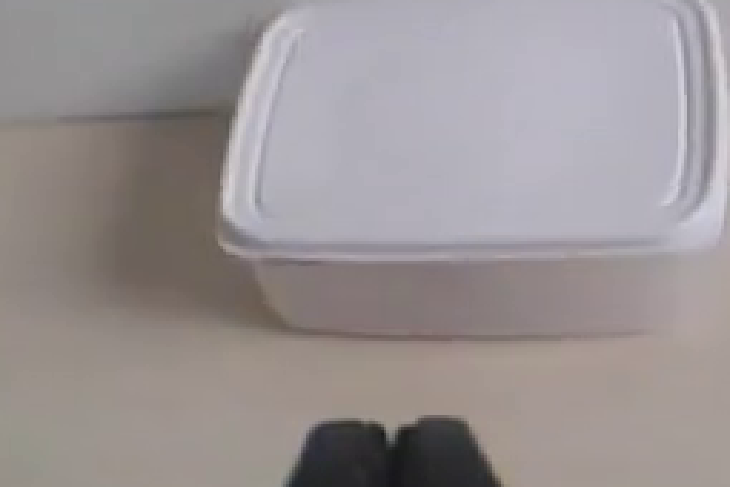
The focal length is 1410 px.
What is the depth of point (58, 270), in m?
0.57
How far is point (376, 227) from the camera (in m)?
0.47
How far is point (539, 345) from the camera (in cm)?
50.5
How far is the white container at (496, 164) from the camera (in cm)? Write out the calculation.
Real span ≈ 17.4 cm
Opposite edges: (227, 161), (728, 161)
Span in pixels = 728 - 227 = 501 px
Distance = focal length × real span / span in pixels = 1410 × 17.4 / 501 = 49.0 cm
